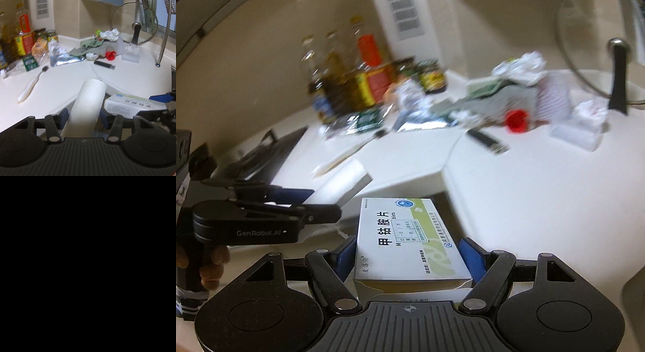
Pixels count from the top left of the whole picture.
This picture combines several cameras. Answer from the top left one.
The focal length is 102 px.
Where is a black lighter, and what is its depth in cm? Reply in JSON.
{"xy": [104, 64], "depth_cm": 36.6}
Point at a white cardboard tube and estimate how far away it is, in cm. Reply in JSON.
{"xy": [88, 107], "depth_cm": 14.3}
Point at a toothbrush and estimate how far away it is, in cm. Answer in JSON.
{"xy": [31, 85], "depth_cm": 27.8}
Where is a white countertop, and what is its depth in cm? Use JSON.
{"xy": [134, 80], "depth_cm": 30.9}
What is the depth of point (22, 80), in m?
0.308
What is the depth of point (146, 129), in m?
0.063
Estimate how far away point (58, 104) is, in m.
0.236
